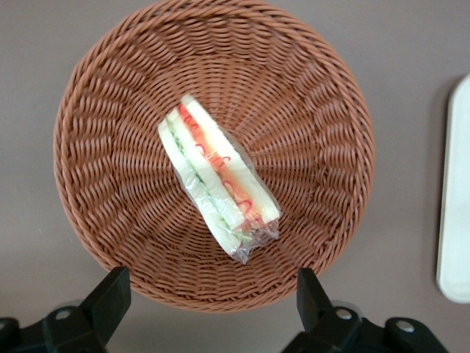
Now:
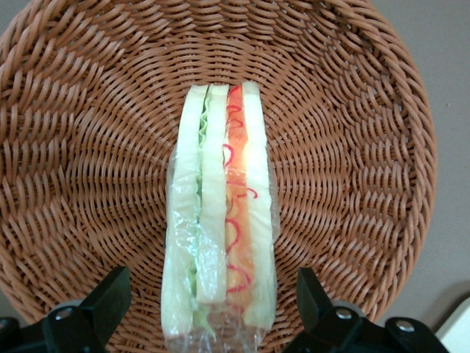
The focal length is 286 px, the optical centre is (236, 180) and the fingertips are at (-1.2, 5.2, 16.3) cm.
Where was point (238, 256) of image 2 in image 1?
[238, 195]
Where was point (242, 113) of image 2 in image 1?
[193, 119]
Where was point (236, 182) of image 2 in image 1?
[215, 159]
